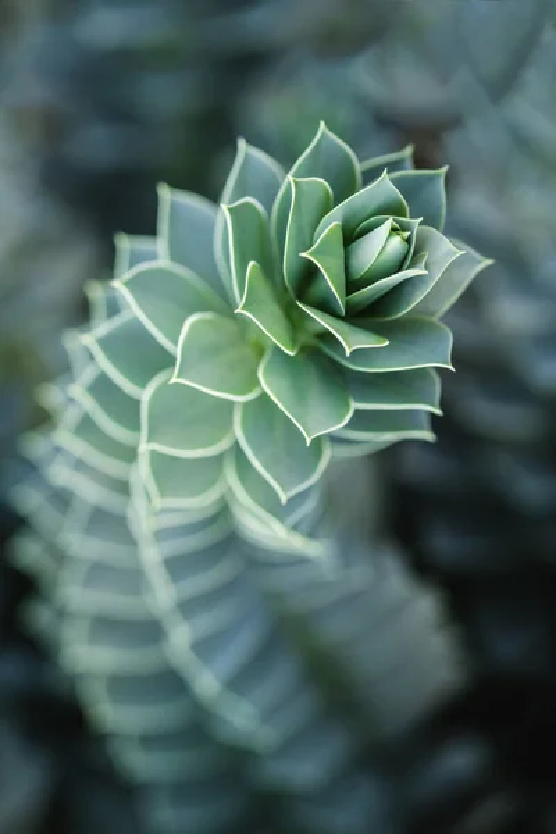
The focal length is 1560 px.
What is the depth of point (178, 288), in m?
0.219
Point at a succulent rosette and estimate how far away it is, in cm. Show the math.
Location: (270, 337)
Opposite edges: (107, 474), (441, 178)
Apparent size = √((441 − 107)² + (474 − 178)²) = 446 px
Actual size ≈ 6.0 cm
Distance from the camera = focal length × actual size ÷ apparent size = 1560 × 6.0 ÷ 446 = 21.0 cm
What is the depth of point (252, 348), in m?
0.216
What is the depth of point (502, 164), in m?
0.281
